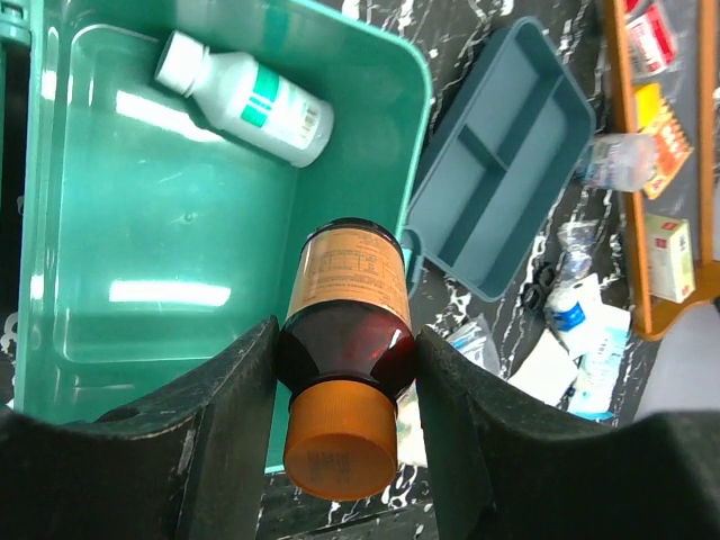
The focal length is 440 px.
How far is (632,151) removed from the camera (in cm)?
43.9

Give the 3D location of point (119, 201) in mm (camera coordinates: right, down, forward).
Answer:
(-139, -43, 263)

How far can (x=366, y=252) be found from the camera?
148 mm

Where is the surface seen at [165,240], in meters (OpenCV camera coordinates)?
(-0.119, -0.021, 0.282)

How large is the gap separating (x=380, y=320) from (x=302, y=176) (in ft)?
0.68

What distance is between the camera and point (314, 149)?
272mm

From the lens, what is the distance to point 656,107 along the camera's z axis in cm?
48.9

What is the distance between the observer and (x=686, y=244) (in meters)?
0.54

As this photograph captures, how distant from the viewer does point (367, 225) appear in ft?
0.53

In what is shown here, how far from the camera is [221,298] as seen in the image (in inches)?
12.27

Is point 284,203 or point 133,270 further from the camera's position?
point 284,203

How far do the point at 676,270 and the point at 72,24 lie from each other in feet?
2.13

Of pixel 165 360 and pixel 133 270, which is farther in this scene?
pixel 165 360

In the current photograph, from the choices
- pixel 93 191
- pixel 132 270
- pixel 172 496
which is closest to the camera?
pixel 172 496

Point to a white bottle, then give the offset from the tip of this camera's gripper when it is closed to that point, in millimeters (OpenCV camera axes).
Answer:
(248,99), offset (-56, -115, 93)

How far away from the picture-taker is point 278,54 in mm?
239

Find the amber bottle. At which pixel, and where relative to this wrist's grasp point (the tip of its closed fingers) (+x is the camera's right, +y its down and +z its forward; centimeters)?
(343, 338), offset (0.0, -0.1, -3.0)

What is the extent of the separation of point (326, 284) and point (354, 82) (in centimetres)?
15.0

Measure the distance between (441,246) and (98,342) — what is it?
0.932 ft
